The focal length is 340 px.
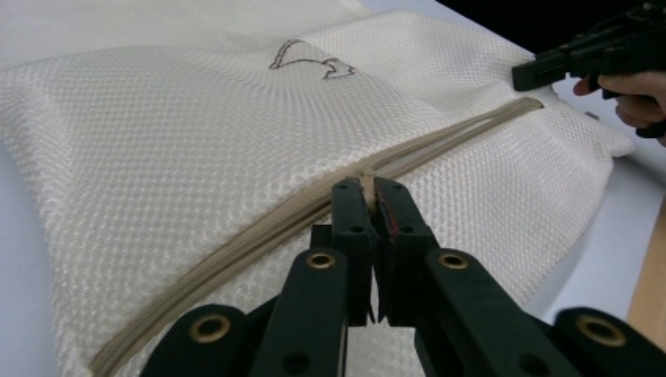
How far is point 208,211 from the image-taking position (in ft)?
0.454

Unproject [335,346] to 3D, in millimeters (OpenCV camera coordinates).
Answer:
(0, 24, 52)

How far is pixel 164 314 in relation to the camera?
0.102 m

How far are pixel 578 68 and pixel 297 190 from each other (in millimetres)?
292

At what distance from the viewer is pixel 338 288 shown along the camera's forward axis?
65 millimetres

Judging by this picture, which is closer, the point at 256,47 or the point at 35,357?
the point at 35,357

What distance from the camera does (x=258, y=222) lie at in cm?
13.4

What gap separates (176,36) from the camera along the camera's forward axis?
1.015ft

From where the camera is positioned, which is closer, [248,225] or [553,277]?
[248,225]

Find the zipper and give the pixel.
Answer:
(440, 145)

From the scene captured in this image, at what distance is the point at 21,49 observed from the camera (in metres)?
0.242

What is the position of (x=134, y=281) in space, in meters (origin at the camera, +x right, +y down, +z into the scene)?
(-0.066, 0.031, 0.113)

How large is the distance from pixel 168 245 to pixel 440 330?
10.0cm

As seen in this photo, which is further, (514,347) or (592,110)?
(592,110)

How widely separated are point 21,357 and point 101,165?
0.085 metres

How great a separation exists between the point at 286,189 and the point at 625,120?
1.148 ft

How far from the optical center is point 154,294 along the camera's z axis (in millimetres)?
109

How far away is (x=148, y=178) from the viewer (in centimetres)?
16.0
